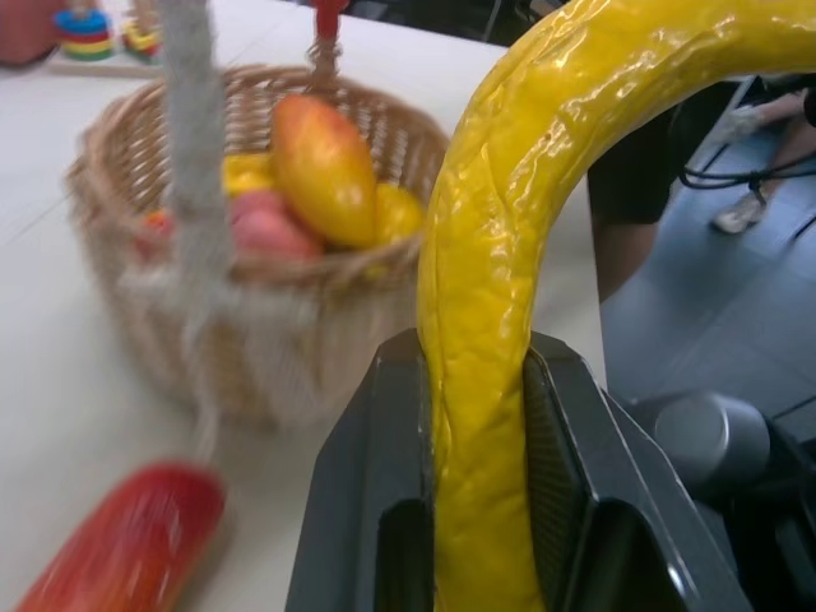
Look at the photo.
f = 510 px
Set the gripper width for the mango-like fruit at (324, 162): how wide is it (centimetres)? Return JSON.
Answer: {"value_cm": 5.6}
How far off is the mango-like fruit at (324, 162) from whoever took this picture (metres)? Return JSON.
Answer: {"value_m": 0.276}
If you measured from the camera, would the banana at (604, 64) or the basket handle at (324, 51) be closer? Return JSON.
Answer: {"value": "banana"}
